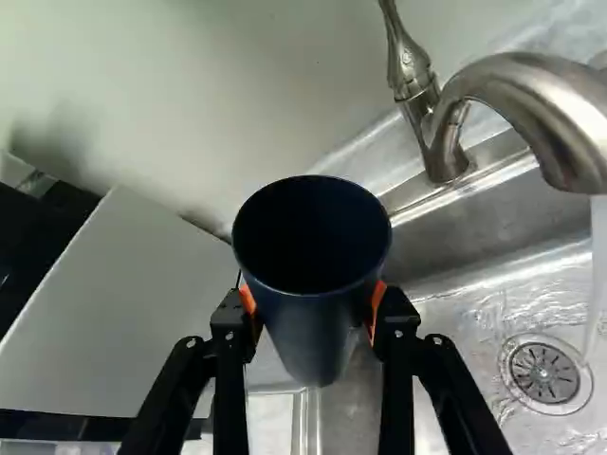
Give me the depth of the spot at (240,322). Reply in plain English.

The camera's distance to the spot at (240,322) comes out to 4.8 inches.

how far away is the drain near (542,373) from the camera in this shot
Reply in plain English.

The drain near (542,373) lies at roughly 13.2 inches from the camera.

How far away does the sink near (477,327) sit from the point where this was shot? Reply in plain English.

By my estimate, the sink near (477,327) is 16.0 inches from the camera.

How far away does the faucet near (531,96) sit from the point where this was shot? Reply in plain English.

The faucet near (531,96) has a depth from the camera of 4.6 inches.

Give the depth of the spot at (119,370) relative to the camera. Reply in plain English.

The camera is separated from the spot at (119,370) by 12.3 inches.

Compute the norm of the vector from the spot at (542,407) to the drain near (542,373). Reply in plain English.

The real-world distance between the spot at (542,407) and the drain near (542,373) is approximately 1.8 inches.

